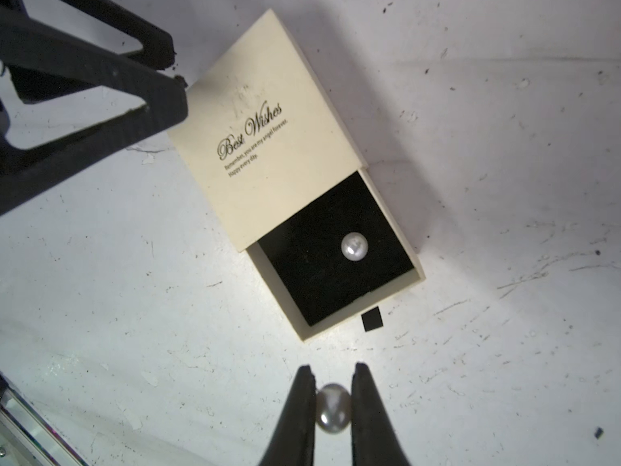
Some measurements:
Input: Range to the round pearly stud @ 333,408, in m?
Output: 0.087
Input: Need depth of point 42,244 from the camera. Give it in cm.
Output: 24.6
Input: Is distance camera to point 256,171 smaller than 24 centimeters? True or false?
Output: true
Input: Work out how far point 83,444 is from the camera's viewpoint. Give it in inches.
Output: 10.7
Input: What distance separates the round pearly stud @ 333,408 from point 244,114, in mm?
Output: 123
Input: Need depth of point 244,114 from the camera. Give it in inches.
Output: 5.3
